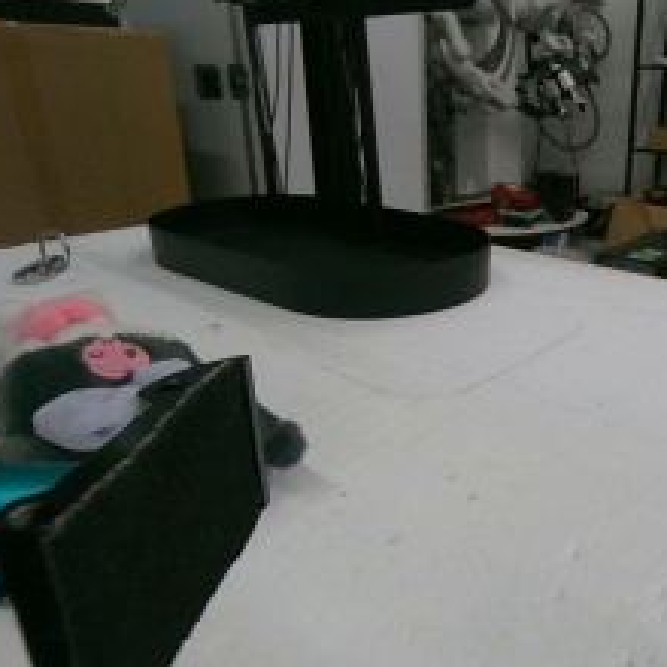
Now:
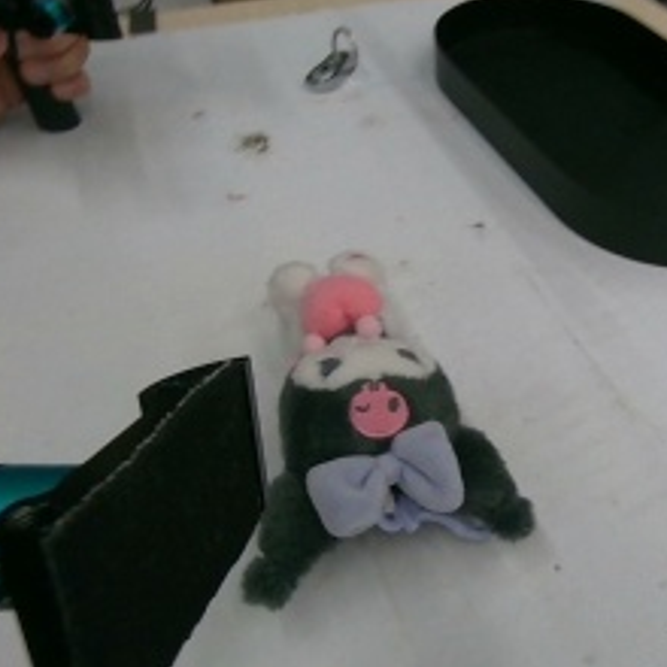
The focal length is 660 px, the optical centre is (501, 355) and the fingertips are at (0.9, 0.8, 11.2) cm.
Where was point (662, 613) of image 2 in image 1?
[455, 493]
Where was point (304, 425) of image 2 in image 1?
[28, 382]
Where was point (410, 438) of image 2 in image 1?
[153, 368]
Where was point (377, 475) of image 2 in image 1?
[119, 396]
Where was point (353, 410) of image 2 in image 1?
[85, 357]
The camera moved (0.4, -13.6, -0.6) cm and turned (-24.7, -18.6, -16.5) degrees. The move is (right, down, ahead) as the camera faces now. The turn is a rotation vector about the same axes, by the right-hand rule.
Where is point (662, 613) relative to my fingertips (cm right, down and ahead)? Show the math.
In image 1: (455, 493)
Lens distortion: small
Corrected for the turn = (455, 493) rotated by (24.7, 18.6, 16.5) degrees = (677, 218)
Disparity in y = 218 - 613 = -395 px
Pixels from centre = 218 - 355 = -137 px
Depth = (focal length × move down - pixels from centre × move ahead) / disparity = (660 × (-13.6) - (-137) × (-0.6)) / (-395) = (-8976 - 82.2) / (-395) = -9058.2 / (-395) = 22.9 cm
Right of the camera = (x - centre x) × depth / focal length = (662 - 501) × 22.9 / 660 = 5.6 cm
Down from the camera = (y - centre y) × depth / focal length = (613 - 355) × 22.9 / 660 = 9.0 cm
Offset = (right, down, depth) - fingertips = (5.6, 9.0, 22.9) - (0.9, 0.8, 11.2) = (4.7, 8.2, 11.7) cm
Is that point where the fingertips would close? no
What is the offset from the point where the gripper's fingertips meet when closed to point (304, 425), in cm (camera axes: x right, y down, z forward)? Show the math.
In image 1: (28, 382)
Lens distortion: small
Corrected for the turn = (28, 382) rotated by (24.7, 18.6, 16.5) degrees = (316, 0)
Disparity in y = 0 - 425 = -425 px
Pixels from centre = 0 - 355 = -355 px
Depth = (focal length × move down - pixels from centre × move ahead) / disparity = (660 × (-13.6) - (-355) × (-0.6)) / (-425) = (-8976 - 213) / (-425) = -9189 / (-425) = 21.6 cm
Right of the camera = (x - centre x) × depth / focal length = (304 - 501) × 21.6 / 660 = -6.4 cm
Down from the camera = (y - centre y) × depth / focal length = (425 - 355) × 21.6 / 660 = 2.3 cm
Offset = (right, down, depth) - fingertips = (-6.4, 2.3, 21.6) - (0.9, 0.8, 11.2) = (-7.3, 1.5, 10.4) cm
Is that point where the fingertips would close? no
